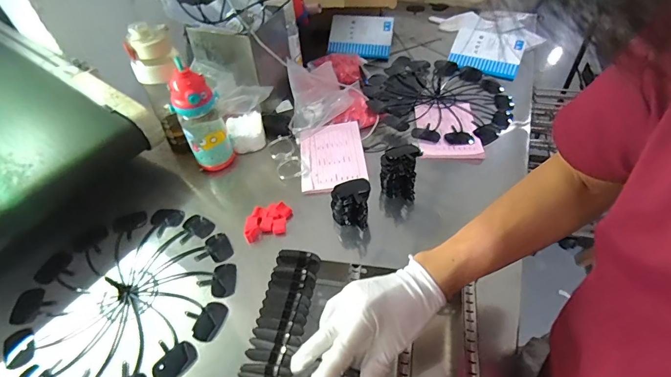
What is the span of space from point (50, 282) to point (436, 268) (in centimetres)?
60.6

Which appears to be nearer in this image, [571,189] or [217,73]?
[571,189]

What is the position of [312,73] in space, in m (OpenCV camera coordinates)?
(-0.056, -0.278, 0.917)

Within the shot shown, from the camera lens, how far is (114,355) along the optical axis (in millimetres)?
526

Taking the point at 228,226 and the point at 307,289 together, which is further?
the point at 228,226

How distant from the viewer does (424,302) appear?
0.390 meters

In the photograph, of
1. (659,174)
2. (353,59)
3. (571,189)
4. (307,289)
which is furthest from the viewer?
(353,59)

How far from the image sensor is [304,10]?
3.139 feet

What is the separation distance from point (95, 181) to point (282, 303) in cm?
45.2

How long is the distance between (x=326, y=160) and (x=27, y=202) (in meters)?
0.493

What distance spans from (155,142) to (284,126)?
263 mm

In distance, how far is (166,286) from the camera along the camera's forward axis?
598 millimetres

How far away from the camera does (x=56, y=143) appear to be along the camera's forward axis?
65.7 centimetres

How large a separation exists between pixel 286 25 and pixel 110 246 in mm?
602

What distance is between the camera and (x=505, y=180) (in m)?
1.540

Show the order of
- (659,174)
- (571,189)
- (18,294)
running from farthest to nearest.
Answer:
(18,294), (571,189), (659,174)

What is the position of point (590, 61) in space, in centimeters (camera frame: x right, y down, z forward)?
(101.7, -50.6, 151.6)

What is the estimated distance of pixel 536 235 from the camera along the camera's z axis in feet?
1.330

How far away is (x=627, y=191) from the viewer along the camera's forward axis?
0.259 m

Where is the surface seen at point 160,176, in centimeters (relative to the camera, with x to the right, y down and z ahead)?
(-38.2, -2.7, 82.9)

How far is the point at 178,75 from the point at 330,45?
514 mm

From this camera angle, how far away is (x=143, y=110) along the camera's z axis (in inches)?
27.49

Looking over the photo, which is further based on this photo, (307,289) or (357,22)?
(357,22)
